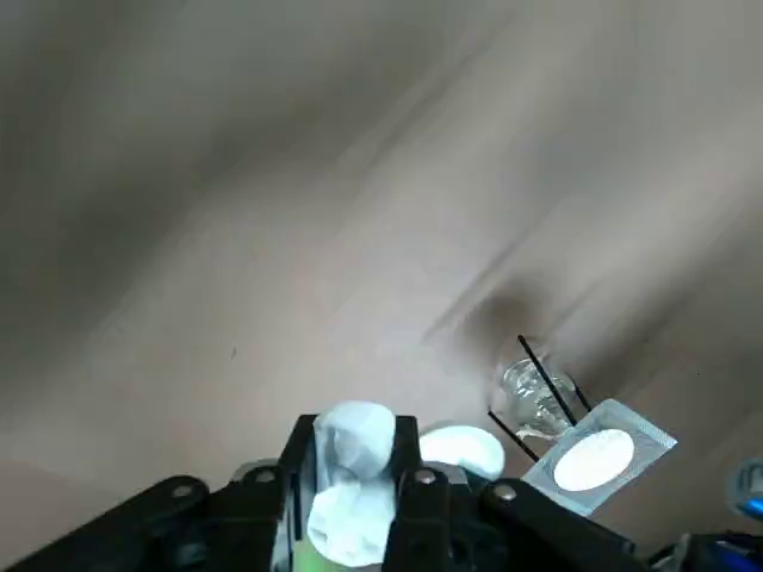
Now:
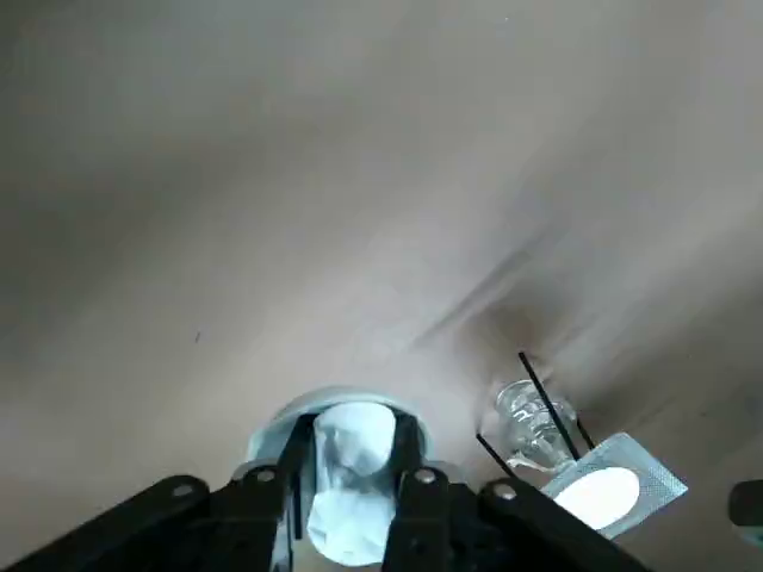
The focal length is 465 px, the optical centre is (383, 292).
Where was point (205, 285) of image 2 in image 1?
[236, 306]
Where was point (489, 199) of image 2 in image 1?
[476, 205]
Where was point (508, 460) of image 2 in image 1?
[517, 432]
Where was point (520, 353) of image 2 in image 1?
[519, 336]
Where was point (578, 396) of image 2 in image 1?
[577, 368]
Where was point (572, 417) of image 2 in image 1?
[571, 388]
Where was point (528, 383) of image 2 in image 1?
[529, 362]
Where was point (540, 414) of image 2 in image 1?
[542, 389]
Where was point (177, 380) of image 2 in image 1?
[218, 390]
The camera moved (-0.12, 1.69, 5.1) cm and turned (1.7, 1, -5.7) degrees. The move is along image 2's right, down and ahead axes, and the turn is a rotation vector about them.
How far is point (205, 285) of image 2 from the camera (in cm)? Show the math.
Same point in image 1: (236, 306)
Lens distortion: small
Corrected for the turn = (236, 306) rotated by (-1.7, -1, 5.7) degrees = (226, 305)
Disparity in x = 226 − 205 = 21 px
Pixels from centre = 226 − 383 = -157 px
Depth = (focal length × move right − pixels from centre × move ahead) / disparity = (465 × (-0.12) − (-157) × 5.1) / 21 = (-55.8 − (-800.7)) / 21 = 744.9 / 21 = 35.5 cm
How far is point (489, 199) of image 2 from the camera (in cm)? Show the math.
Same point in image 1: (476, 205)
Lens distortion: small
Corrected for the turn = (476, 205) rotated by (-1.7, -1, 5.7) degrees = (475, 229)
Disparity in y = 229 − 199 = 30 px
Pixels from centre = 229 − 292 = -63 px
Depth = (focal length × move down − pixels from centre × move ahead) / disparity = (465 × 1.69 − (-63) × 5.1) / 30 = (785.85 − (-321.3)) / 30 = 1107.15 / 30 = 36.9 cm
